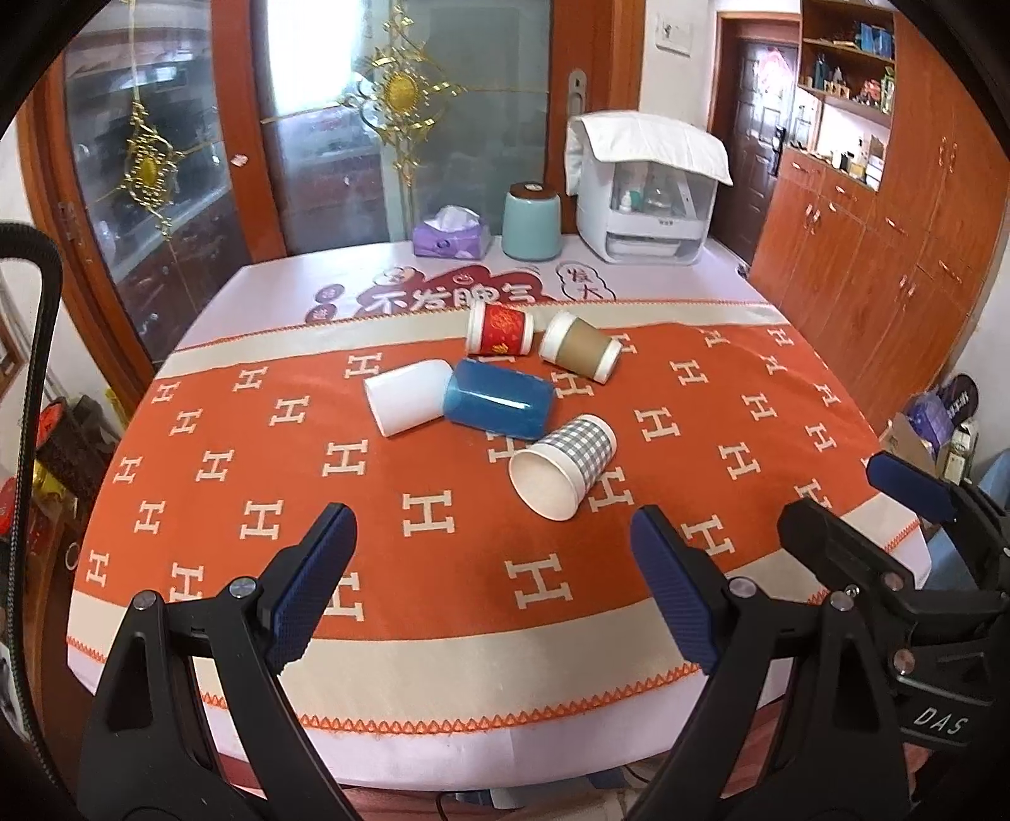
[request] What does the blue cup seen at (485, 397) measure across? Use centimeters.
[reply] ~6.4 cm.
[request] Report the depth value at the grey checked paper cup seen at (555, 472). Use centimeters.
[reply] ~31.6 cm.
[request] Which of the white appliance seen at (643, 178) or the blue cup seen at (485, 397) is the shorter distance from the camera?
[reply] The blue cup.
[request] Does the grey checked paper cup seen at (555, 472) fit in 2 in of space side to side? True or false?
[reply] False.
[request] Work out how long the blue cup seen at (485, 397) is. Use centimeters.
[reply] ~10.2 cm.
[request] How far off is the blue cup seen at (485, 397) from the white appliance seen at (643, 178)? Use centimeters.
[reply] ~54.2 cm.
